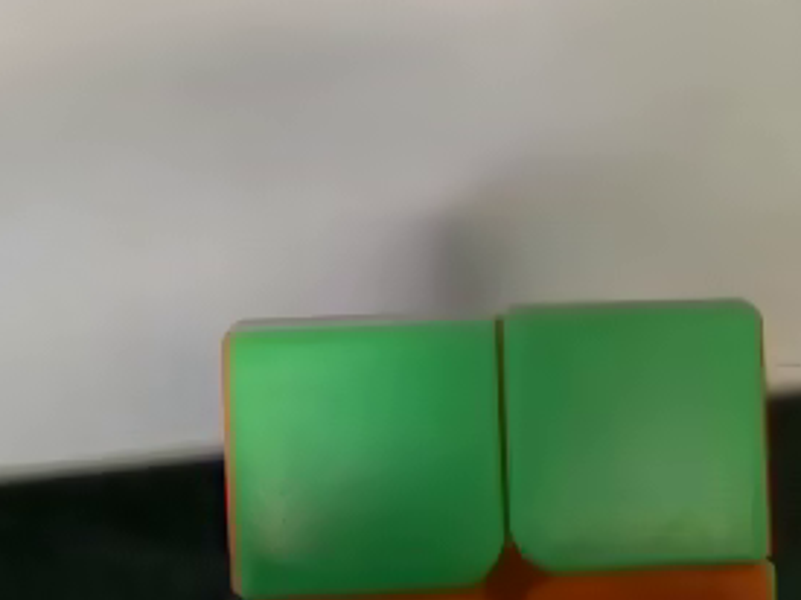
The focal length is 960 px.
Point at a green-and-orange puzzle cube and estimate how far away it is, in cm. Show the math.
Pixel: (487, 493)
Edges: (239, 589), (769, 576)
Size in the image = √((769 - 239)² + (589 - 576)²) = 530 px
Real size ≈ 4.6 cm
Depth = focal length × real size / size in the image = 960 × 4.6 / 530 = 8.3 cm
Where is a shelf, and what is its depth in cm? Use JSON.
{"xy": [461, 71], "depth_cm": 22.6}
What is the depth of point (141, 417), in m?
0.193
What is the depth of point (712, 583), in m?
0.083
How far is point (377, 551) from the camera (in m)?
0.082
